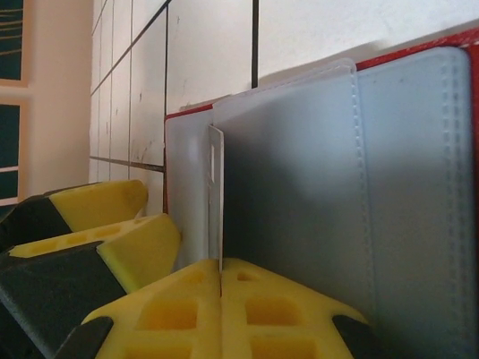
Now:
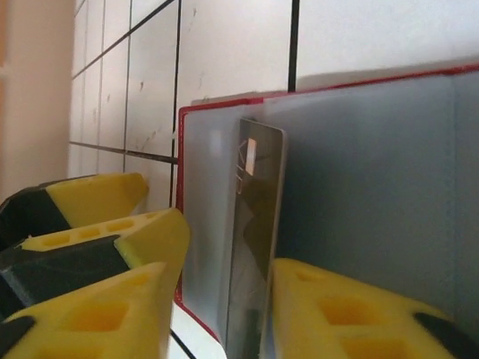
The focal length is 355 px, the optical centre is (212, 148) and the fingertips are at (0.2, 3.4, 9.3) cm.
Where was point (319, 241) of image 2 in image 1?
[272, 244]
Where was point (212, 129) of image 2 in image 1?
[189, 135]
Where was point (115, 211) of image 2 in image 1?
[115, 218]
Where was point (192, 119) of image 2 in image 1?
[172, 126]
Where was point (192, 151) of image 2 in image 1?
[174, 158]
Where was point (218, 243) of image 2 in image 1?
[200, 246]
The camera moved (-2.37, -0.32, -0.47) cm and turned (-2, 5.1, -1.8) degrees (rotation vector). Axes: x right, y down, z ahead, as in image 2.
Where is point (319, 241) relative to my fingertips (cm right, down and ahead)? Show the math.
In image 1: (272, 244)
Lens distortion: small
With the camera's turn undone = (272, 244) rotated by (2, -5.1, 1.8) degrees = (237, 231)
Disparity in x = 237 - 319 = -82 px
Pixels from centre = 237 - 212 = 25 px
Depth = (focal length × move right - pixels from centre × move ahead) / disparity = (355 × (-2.37) - 25 × (-0.47)) / (-82) = (-841.35 - (-11.75)) / (-82) = -829.6 / (-82) = 10.1 cm
Right of the camera = (x - centre x) × depth / focal length = (319 - 212) × 10.1 / 355 = 3.0 cm
Down from the camera = (y - centre y) × depth / focal length = (241 - 148) × 10.1 / 355 = 2.6 cm
From the fingertips = (right, down, depth) - fingertips = (3.0, 2.6, 10.1) - (0.2, 3.4, 9.3) = (2.8, -0.8, 0.8) cm
Between the fingers? maybe
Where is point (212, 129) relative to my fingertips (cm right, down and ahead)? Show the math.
In image 1: (189, 135)
Lens distortion: small
With the camera's turn undone = (189, 135) rotated by (2, -5.1, 1.8) degrees = (158, 121)
Disparity in x = 158 - 212 = -54 px
Pixels from centre = 158 - 212 = -54 px
Depth = (focal length × move right - pixels from centre × move ahead) / disparity = (355 × (-2.37) - (-54) × (-0.47)) / (-54) = (-841.35 - 25.38) / (-54) = -866.73 / (-54) = 16.1 cm
Right of the camera = (x - centre x) × depth / focal length = (212 - 212) × 16.1 / 355 = 0.0 cm
Down from the camera = (y - centre y) × depth / focal length = (129 - 148) × 16.1 / 355 = -0.9 cm
From the fingertips = (right, down, depth) - fingertips = (0.0, -0.9, 16.1) - (0.2, 3.4, 9.3) = (-0.2, -4.3, 6.8) cm
Between the fingers? no
